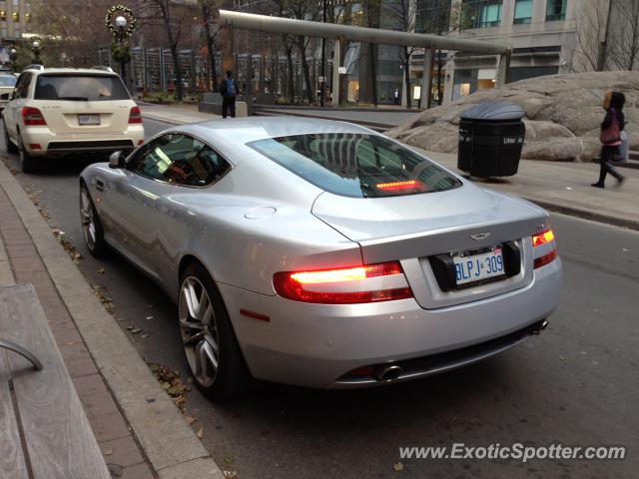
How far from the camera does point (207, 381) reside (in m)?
3.29

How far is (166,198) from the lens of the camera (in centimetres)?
390

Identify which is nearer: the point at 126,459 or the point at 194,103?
the point at 126,459

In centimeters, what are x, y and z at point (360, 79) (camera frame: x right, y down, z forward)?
(466, -1804, 6769)

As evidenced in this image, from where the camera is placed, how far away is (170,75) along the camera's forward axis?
45375 millimetres

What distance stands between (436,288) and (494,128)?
8.52 metres

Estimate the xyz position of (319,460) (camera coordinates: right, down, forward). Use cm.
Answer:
(0, 103, 281)

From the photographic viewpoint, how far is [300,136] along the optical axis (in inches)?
155

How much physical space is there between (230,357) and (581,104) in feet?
48.2

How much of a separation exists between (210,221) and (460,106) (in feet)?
48.1

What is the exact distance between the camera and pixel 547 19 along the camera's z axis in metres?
51.2

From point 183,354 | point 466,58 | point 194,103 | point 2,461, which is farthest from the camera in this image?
point 466,58

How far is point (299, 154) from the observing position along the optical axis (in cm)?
366

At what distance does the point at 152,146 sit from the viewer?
4680 mm

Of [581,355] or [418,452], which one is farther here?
[581,355]

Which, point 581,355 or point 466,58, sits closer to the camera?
point 581,355

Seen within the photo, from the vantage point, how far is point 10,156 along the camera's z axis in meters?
13.0

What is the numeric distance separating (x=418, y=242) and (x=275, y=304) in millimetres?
710

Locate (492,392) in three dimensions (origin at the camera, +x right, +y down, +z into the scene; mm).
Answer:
(992, 878, 3445)

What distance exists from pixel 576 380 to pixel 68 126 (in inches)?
358

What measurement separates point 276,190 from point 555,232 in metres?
5.46

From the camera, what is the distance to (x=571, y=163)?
549 inches

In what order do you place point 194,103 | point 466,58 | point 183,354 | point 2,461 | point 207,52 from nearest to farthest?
1. point 2,461
2. point 183,354
3. point 194,103
4. point 207,52
5. point 466,58
